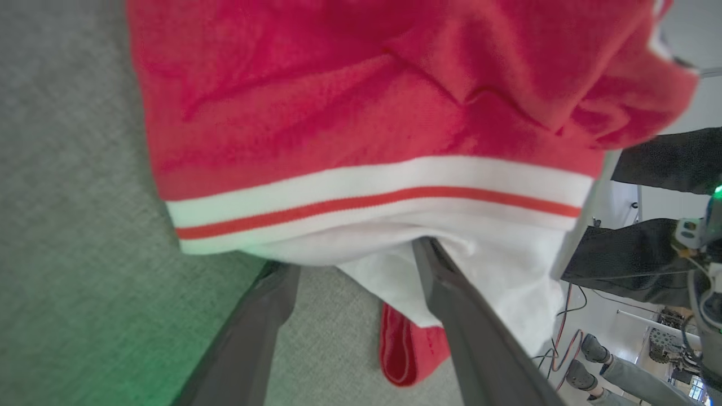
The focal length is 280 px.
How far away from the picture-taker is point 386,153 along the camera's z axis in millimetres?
80

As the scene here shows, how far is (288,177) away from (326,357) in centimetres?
8.9

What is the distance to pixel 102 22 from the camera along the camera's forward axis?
67 mm

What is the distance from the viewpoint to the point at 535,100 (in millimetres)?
80

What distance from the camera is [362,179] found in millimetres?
79

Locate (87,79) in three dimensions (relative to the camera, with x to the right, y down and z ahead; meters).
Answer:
(-0.067, -0.028, 0.067)

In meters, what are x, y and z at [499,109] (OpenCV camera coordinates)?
(0.043, -0.026, 0.086)

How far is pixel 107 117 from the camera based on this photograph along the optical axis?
0.070 meters

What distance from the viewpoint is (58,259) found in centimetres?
6.8

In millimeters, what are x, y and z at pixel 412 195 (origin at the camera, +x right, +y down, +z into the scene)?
(16, 1, 86)

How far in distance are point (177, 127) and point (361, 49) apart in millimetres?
52

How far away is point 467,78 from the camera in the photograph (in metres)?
0.082

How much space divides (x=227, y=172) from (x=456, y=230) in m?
0.073

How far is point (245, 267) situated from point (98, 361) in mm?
46

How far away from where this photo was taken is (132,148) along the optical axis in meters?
0.073

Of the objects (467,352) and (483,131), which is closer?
(467,352)

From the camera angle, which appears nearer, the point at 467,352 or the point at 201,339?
the point at 467,352

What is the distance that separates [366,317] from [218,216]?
87 mm

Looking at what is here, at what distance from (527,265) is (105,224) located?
131mm

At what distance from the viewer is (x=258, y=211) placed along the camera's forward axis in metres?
0.074

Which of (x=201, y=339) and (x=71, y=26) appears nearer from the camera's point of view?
(x=71, y=26)
